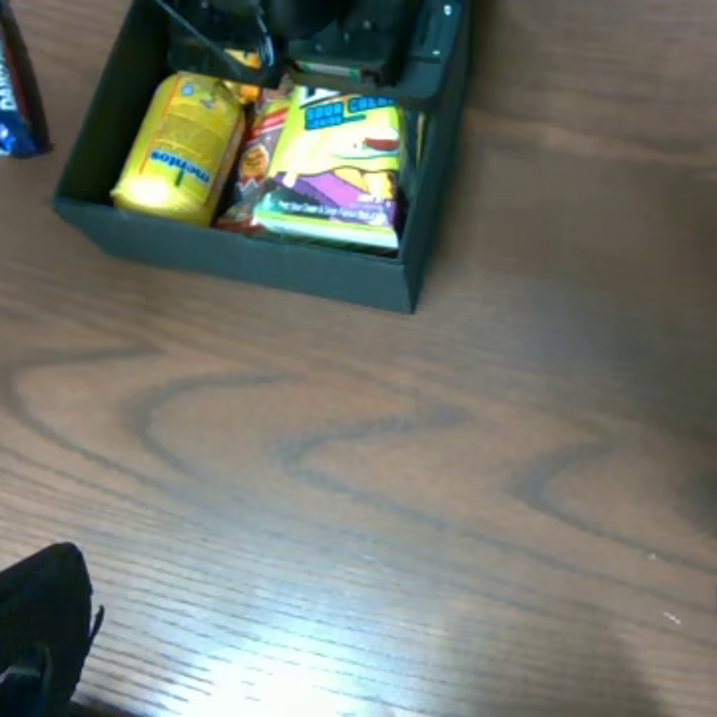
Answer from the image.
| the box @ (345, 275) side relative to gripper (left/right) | left |
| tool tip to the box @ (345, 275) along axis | 26.7 centimetres |
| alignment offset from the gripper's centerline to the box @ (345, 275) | left 2.8 centimetres, down 3.6 centimetres |
